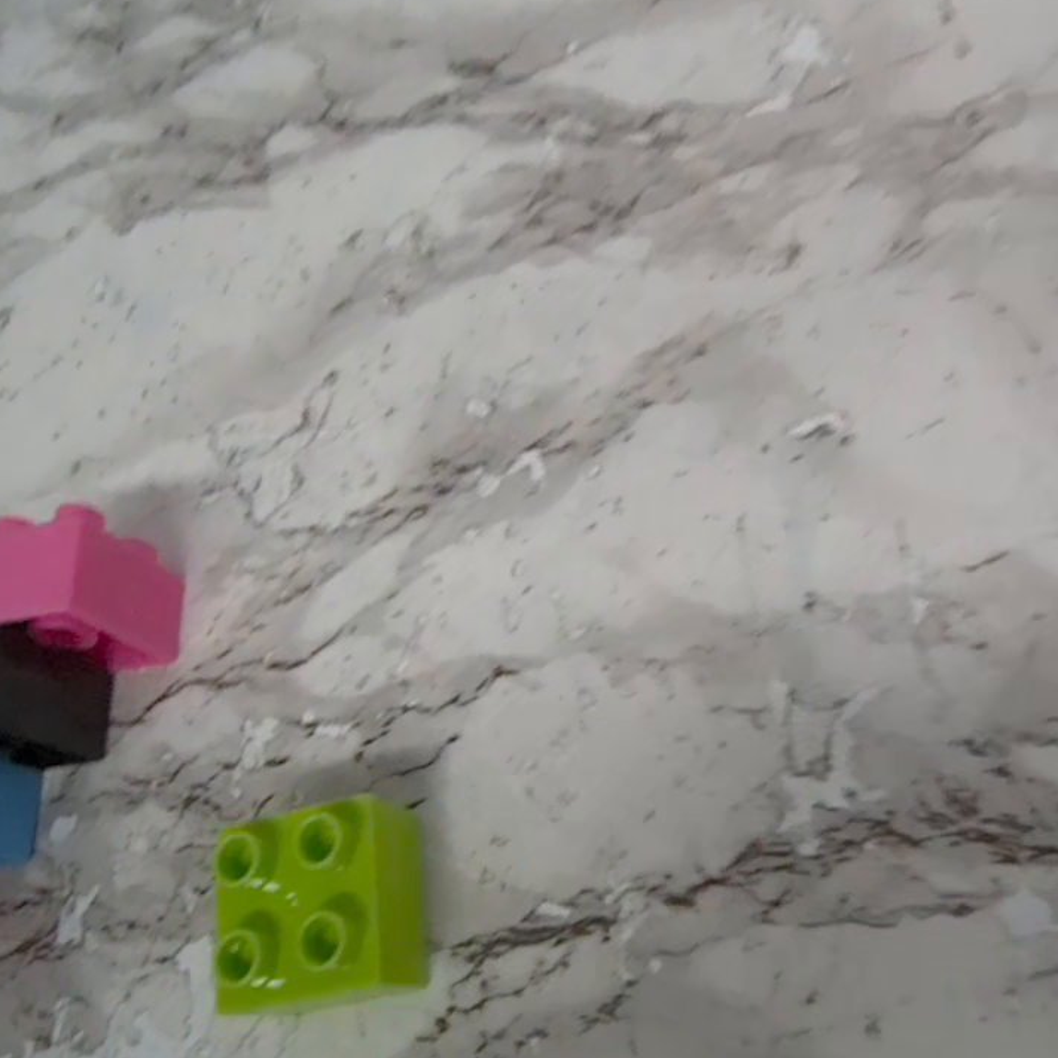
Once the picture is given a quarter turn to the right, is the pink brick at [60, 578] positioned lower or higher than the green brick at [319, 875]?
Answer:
higher
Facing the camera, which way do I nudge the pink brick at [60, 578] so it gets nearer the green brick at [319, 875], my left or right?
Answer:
left
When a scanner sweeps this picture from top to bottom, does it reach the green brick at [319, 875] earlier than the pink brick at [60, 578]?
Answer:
no
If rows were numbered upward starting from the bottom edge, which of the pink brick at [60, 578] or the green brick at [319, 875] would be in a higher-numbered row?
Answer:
the pink brick
